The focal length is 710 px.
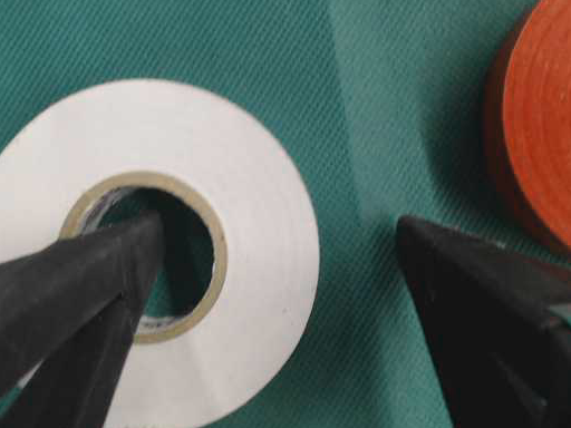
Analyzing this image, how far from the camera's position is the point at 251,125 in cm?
15.0

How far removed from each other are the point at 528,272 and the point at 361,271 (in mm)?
56

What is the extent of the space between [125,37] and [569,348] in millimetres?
122

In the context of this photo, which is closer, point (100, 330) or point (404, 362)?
point (100, 330)

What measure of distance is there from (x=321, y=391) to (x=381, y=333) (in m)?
0.02

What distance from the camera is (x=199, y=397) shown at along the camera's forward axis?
0.15 metres

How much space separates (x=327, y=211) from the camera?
0.17m

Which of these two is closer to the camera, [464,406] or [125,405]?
[464,406]

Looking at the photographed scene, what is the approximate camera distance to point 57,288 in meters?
0.11

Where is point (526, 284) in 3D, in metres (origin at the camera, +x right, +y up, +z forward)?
(0.037, -0.011, 0.112)

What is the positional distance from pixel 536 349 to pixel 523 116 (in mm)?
69

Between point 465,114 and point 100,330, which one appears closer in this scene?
point 100,330

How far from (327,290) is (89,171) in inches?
2.43

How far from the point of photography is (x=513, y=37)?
0.509 feet

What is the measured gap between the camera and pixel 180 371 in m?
0.15

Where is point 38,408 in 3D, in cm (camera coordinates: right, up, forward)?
(-4.4, -3.5, 12.6)

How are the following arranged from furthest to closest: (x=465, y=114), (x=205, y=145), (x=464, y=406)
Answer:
(x=465, y=114)
(x=205, y=145)
(x=464, y=406)

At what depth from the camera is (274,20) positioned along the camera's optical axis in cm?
16.9

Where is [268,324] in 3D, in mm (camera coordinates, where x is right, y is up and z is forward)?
(-4, -24, 151)

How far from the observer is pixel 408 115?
6.67 inches

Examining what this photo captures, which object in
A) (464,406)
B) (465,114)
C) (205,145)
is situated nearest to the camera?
(464,406)

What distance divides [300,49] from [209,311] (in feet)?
0.22

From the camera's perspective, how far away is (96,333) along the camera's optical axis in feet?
0.46
